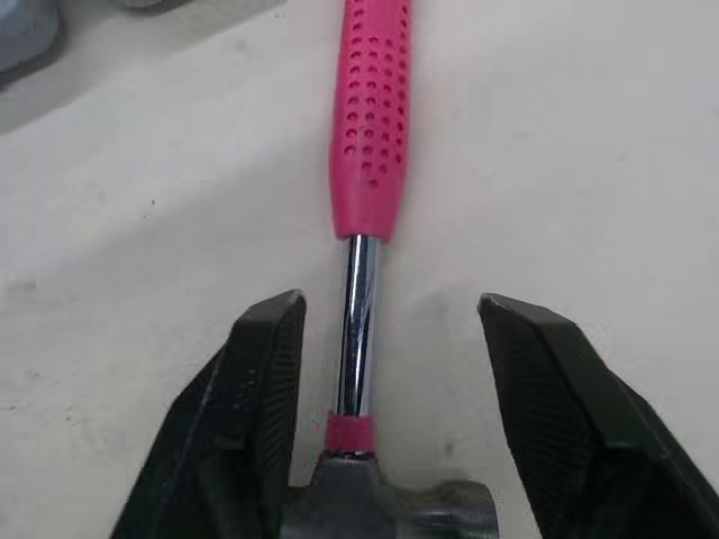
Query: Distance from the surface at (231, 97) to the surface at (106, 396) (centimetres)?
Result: 8.9
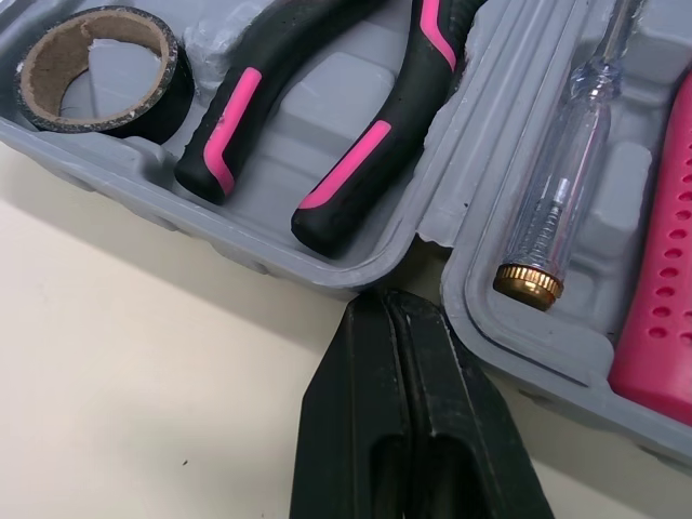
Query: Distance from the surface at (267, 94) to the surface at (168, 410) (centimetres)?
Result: 8.0
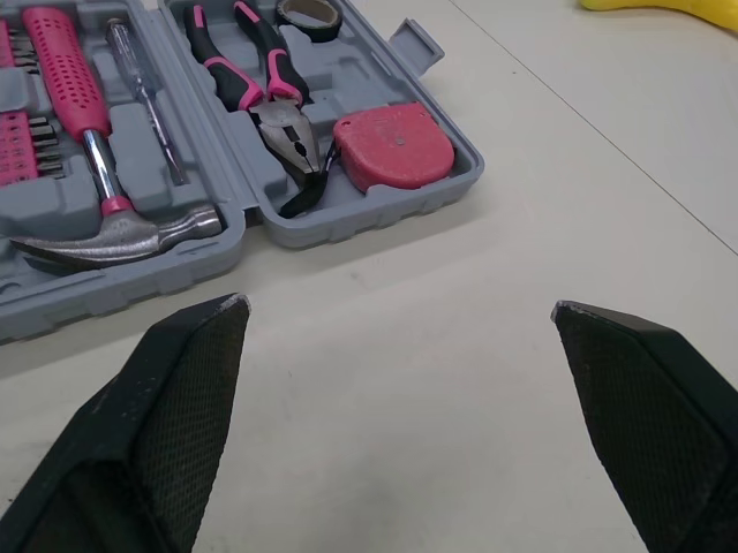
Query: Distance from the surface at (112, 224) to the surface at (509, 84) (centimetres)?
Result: 26.2
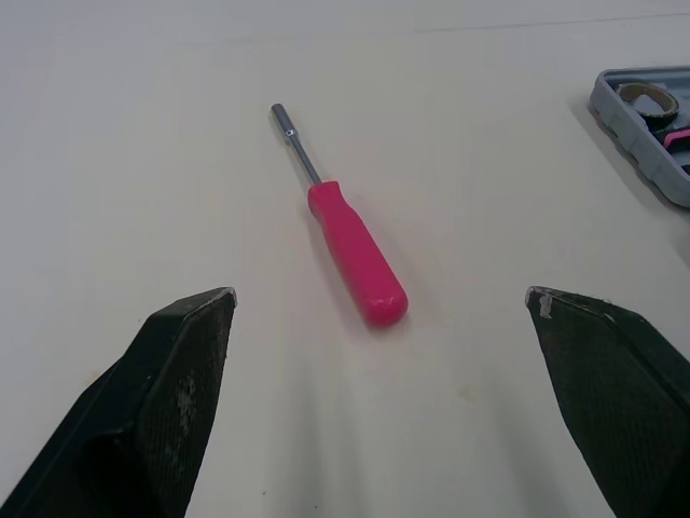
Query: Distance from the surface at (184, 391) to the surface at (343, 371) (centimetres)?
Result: 11.6
